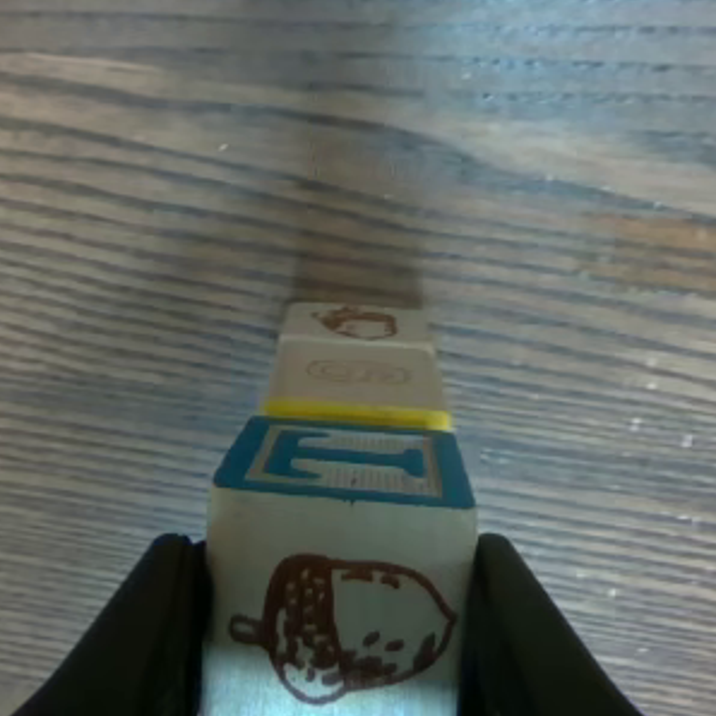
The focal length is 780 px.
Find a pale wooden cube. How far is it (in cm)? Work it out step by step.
Position in the image: (320, 320)
Edge pixels: (285, 320), (429, 328)
Apparent size = sqrt((429 - 285)^2 + (328 - 320)^2) = 144 px
Physical size ≈ 3.1 cm
Distance = focal length * physical size / apparent size = 780 * 3.1 / 144 = 16.8 cm
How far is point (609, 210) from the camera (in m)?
0.17
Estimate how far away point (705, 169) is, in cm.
16.9
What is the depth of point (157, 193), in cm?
17.7
